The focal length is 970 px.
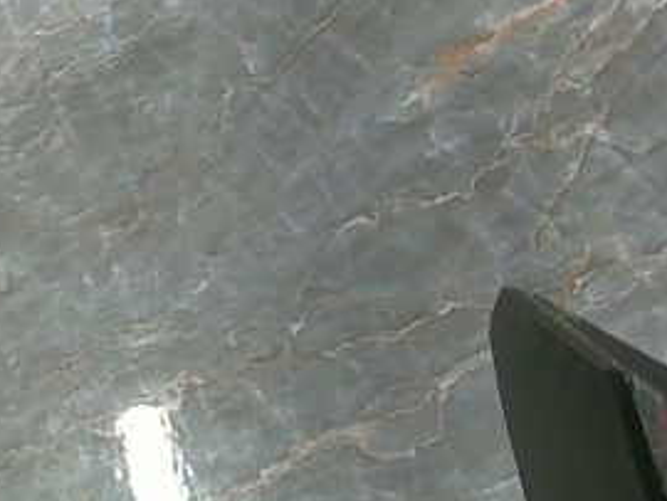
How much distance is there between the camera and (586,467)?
116mm

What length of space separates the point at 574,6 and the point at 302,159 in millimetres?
109

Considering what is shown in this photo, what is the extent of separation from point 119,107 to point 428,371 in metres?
0.152

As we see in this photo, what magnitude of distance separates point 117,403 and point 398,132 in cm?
14.3

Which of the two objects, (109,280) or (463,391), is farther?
(109,280)

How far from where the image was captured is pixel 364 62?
1.150 feet

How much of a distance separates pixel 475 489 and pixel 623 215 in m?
0.103

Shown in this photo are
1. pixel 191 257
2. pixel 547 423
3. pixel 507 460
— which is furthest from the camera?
pixel 191 257

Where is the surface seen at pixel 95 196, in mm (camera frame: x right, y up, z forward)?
(-92, 21, 364)

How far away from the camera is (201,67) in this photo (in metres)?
0.361

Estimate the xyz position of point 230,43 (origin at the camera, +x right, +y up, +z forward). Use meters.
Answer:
(-0.039, 0.079, 0.360)

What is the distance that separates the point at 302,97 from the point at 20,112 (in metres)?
0.114

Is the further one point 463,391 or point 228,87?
point 228,87

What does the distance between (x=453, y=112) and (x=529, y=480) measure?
22.1 centimetres

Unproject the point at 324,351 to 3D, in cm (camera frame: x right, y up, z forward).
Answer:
(-0.4, -3.5, 34.5)

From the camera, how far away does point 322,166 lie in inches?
13.78

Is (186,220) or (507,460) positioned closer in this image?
(507,460)

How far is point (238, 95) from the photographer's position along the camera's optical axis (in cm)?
35.8

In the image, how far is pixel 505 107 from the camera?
34.1cm

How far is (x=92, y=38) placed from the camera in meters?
0.369

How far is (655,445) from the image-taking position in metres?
0.098

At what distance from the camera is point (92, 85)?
36.8 centimetres

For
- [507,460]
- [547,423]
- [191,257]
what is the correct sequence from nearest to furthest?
[547,423]
[507,460]
[191,257]
